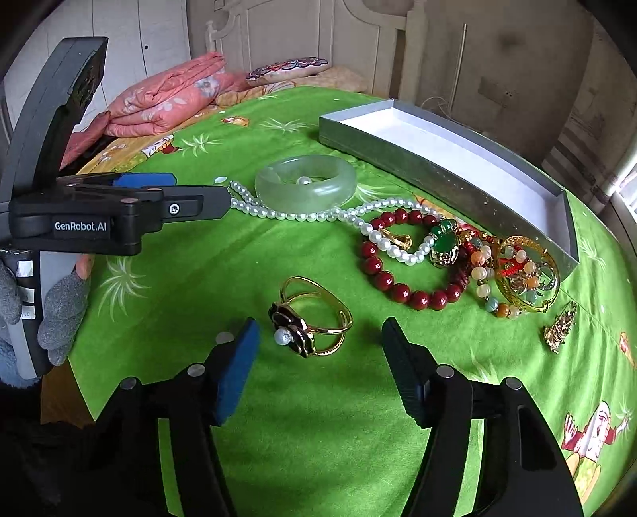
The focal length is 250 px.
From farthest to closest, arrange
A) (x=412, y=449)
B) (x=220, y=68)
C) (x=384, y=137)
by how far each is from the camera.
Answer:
(x=220, y=68), (x=384, y=137), (x=412, y=449)

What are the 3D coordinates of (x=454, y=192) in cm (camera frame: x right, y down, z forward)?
(11.3, -6.0, 18.0)

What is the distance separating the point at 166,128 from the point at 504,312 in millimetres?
1144

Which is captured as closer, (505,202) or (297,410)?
(297,410)

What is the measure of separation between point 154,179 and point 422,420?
0.241 metres

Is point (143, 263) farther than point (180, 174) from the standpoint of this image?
No

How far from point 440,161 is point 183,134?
357mm

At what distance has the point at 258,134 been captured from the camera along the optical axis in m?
0.273

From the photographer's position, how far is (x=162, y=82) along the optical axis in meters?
0.650

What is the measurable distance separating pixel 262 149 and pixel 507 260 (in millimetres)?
260

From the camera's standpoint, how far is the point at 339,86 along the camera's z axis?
80.9 cm

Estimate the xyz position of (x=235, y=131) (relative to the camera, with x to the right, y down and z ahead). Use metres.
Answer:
(-0.116, -0.178, 0.283)

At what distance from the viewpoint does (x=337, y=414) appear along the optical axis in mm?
100

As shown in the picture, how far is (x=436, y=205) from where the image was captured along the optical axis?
19.2 cm

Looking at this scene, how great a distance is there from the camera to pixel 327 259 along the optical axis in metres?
0.155

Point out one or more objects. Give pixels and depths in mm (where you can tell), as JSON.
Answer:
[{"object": "gold ring", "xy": [319, 314]}, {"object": "dark red bead bracelet", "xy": [398, 275]}, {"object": "green sheet", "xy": [279, 398], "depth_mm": 104}, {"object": "green stone charm", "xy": [445, 241], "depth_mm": 151}, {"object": "long silver box", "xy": [398, 145]}, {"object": "gold bangle", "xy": [528, 275]}]

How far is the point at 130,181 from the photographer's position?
0.150 m

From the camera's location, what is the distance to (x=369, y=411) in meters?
0.100
